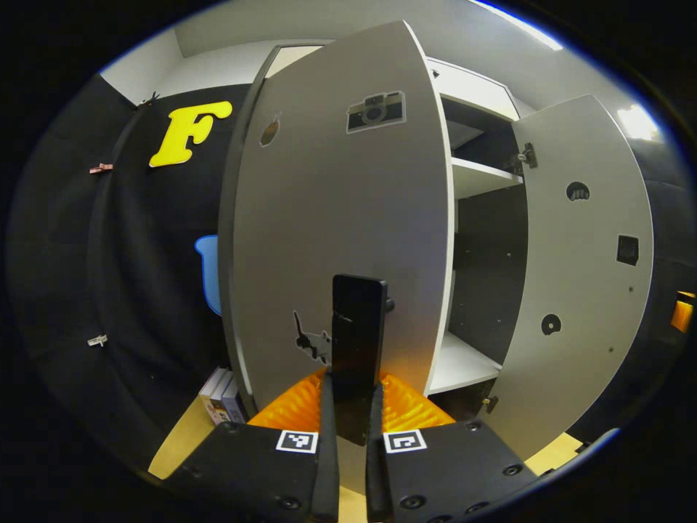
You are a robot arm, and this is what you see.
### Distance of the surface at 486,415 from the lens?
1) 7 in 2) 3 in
2) 3 in

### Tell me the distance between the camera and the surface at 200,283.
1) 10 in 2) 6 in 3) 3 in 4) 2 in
2) 6 in

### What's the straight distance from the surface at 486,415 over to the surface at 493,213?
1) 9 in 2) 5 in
2) 5 in

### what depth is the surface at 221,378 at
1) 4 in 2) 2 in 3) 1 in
1) 4 in

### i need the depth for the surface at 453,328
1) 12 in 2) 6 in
2) 6 in

